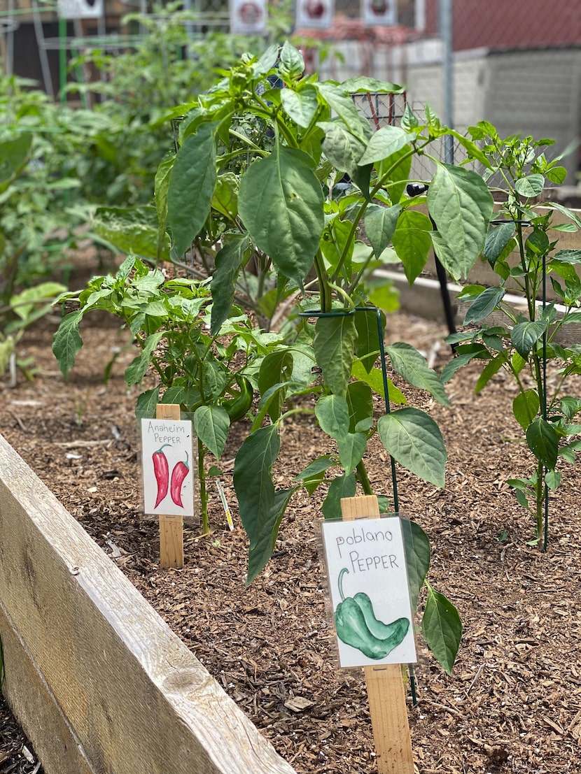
the wooden stake located at <169, 522> further than 9.2 feet from cam
no
Give me the range from the camera to the white plant marker card located at <369, 592>. Answer in feet.
4.2 feet
Order the spot at pixel <515, 445> and the spot at pixel <73, 567> by distance to the camera: which is closest?
the spot at pixel <73, 567>
From this vantage point, how far off is the spot at pixel <3, 654> in feet?
6.3 feet
Give me the range from the camera to the spot at pixel <353, 643>. Answer in feet.
4.2 feet
Tell me how far it is between the wooden stake located at <169, 522> and the white plant marker card located at <369, 592>. Answer in feet.
1.7 feet
